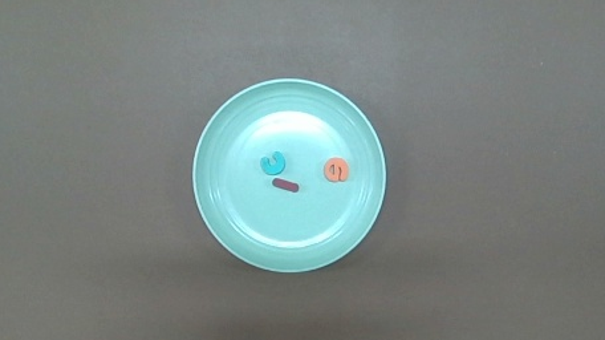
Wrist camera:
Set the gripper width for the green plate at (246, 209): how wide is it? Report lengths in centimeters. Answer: 19.9 cm
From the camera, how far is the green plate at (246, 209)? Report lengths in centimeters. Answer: 55.6 cm
